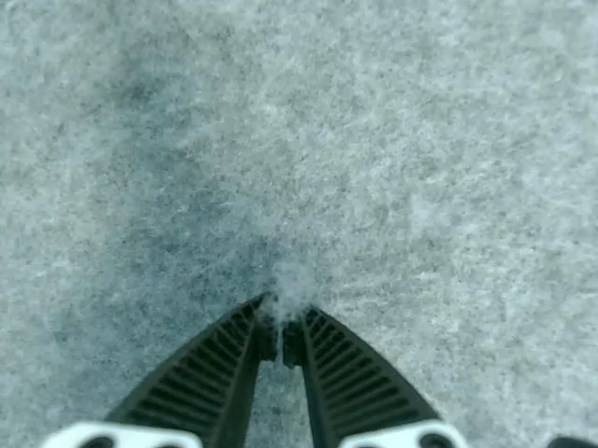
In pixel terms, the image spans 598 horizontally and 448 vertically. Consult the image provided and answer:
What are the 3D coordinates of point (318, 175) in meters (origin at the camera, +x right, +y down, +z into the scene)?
(0.003, -0.017, 0.143)

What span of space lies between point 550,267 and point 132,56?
162 millimetres

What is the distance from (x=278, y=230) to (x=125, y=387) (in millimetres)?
75

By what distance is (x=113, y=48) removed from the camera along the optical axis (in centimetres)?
16.0

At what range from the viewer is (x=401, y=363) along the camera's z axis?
0.431 ft

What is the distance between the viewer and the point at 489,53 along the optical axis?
0.456 feet

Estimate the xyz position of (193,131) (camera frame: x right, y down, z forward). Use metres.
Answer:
(-0.042, -0.033, 0.151)

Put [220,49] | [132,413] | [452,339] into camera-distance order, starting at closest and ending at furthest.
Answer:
[132,413] → [452,339] → [220,49]

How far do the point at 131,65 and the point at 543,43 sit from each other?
144 millimetres

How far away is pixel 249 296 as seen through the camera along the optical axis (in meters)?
0.14

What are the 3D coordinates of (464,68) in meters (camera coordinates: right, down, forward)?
(0.051, -0.051, 0.140)

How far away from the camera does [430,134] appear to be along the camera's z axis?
13.9cm

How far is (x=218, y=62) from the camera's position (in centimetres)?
15.3

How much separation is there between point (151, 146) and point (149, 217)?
0.086 feet

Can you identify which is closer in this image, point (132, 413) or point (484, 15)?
point (132, 413)

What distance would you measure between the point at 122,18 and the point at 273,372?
14.2 centimetres

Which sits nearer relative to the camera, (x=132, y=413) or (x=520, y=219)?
(x=132, y=413)

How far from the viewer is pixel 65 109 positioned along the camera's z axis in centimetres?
16.0

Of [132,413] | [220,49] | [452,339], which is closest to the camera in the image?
[132,413]

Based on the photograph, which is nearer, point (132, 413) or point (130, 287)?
point (132, 413)

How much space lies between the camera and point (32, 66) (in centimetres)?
16.5

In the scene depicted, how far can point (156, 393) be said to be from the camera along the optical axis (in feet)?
0.28

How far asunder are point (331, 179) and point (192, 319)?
0.219ft
